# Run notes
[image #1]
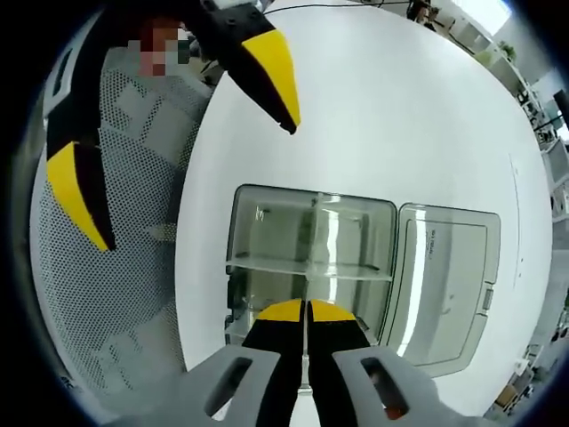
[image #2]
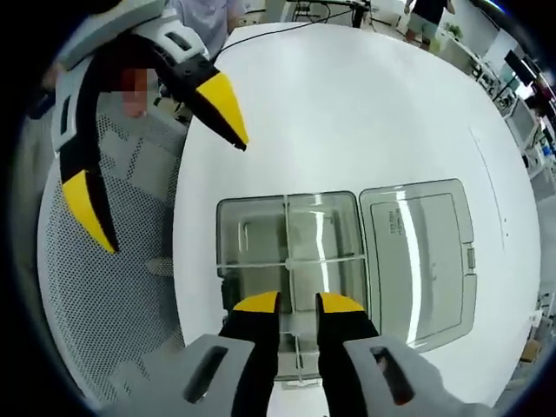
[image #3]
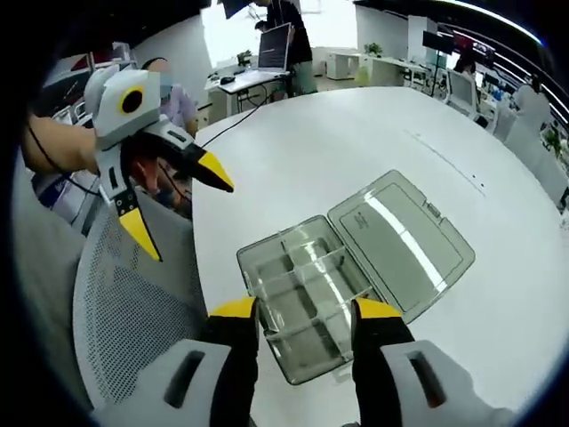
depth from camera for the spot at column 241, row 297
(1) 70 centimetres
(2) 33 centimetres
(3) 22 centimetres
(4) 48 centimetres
3
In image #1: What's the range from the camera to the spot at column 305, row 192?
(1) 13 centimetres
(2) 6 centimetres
1
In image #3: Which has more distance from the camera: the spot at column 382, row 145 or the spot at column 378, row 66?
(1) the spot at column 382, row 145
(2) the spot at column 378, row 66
2
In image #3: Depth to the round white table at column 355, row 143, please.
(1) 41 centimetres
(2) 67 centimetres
1
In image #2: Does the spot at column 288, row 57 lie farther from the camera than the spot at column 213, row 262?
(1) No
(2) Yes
2
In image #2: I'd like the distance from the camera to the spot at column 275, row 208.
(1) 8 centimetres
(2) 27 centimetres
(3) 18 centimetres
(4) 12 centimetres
3
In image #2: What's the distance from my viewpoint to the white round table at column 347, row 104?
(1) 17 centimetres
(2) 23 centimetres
2
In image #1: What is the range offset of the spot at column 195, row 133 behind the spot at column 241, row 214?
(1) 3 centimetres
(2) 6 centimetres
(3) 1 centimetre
2
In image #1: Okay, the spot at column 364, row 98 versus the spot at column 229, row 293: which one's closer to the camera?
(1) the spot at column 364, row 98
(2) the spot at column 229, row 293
2
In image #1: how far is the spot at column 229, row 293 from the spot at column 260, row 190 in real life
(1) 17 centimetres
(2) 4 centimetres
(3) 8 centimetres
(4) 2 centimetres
3
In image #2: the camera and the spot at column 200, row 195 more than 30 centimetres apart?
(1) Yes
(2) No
2
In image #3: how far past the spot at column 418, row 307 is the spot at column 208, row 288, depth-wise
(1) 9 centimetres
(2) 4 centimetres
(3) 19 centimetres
1
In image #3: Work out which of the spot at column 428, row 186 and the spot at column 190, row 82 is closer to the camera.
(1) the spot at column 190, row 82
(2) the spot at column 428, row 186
2
